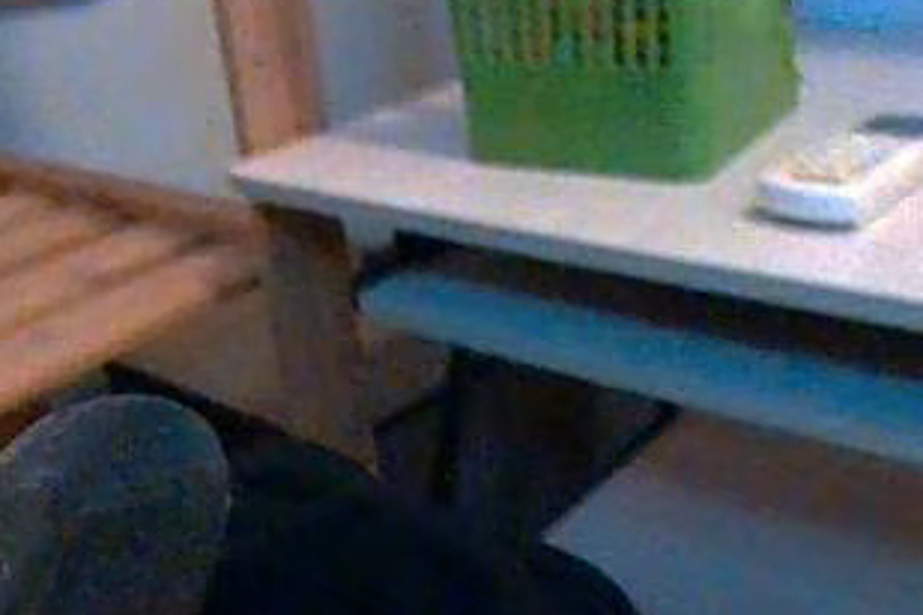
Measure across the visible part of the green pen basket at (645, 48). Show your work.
Real size ≈ 17.3 cm
Endpoints: (457, 53), (792, 45)
Apparent size = √((792 − 457)² + (53 − 45)²) = 335 px
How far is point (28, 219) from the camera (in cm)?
82.4
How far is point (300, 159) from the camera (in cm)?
64.5
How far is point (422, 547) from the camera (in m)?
0.512
